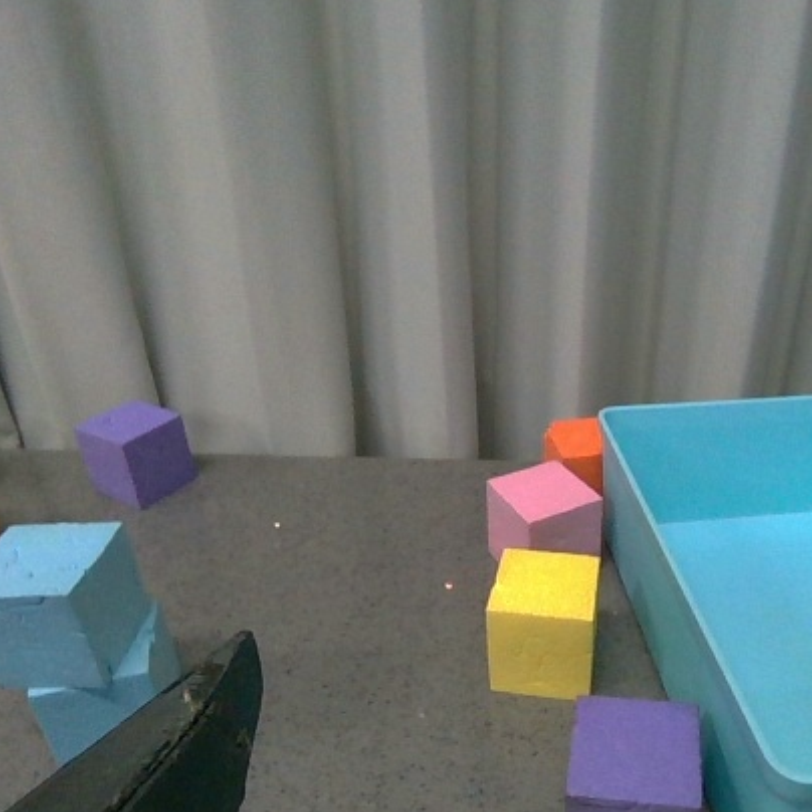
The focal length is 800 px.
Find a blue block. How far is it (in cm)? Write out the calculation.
Position in the image: (53, 605)
Opposite edges: (51, 525), (51, 686)
Apparent size = 686 - 525 = 161 px
Physical size ≈ 7.9 cm
Depth = focal length × physical size / apparent size = 800 × 7.9 / 161 = 39.3 cm
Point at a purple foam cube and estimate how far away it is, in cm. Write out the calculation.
Position in the image: (133, 445)
Opposite edges: (89, 473), (186, 435)
Apparent size = √((186 - 89)² + (473 - 435)²) = 104 px
Physical size ≈ 8.4 cm
Depth = focal length × physical size / apparent size = 800 × 8.4 / 104 = 64.6 cm
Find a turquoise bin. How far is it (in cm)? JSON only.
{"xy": [798, 535], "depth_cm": 59.9}
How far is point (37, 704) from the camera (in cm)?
38.9
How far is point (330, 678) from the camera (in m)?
0.476
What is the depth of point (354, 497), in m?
0.656
